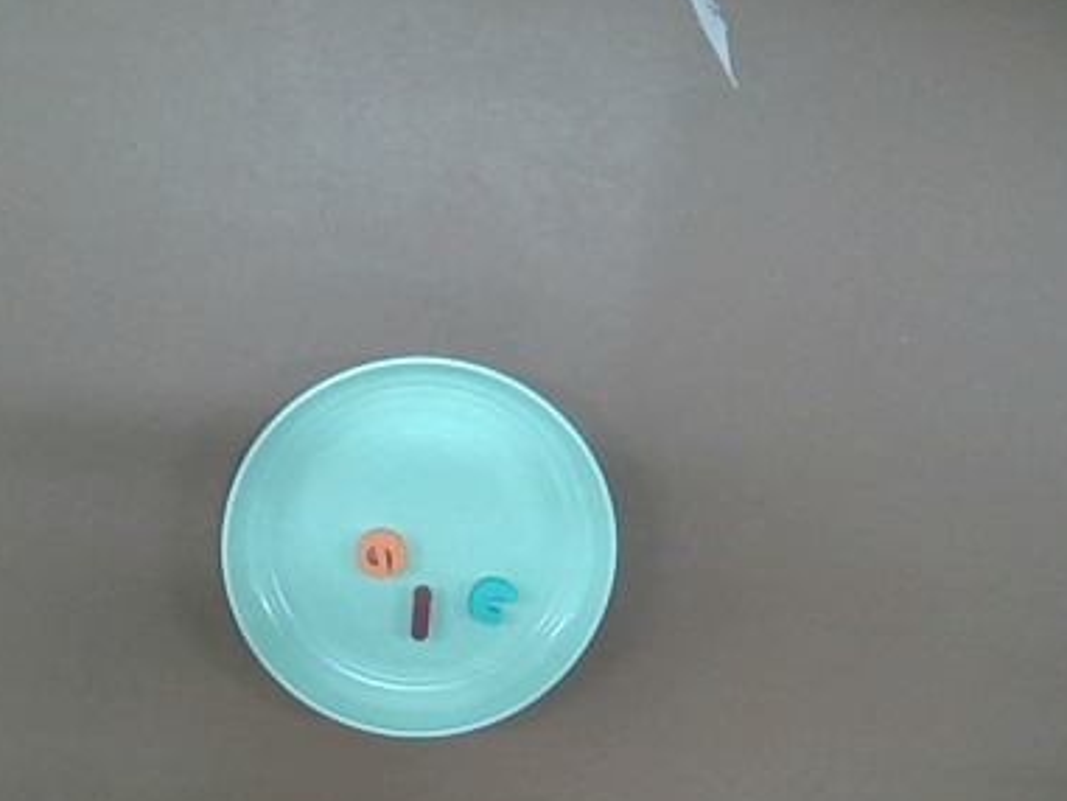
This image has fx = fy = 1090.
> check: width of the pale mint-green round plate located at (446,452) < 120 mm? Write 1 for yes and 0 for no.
0
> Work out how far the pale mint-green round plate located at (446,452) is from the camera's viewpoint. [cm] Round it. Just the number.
56
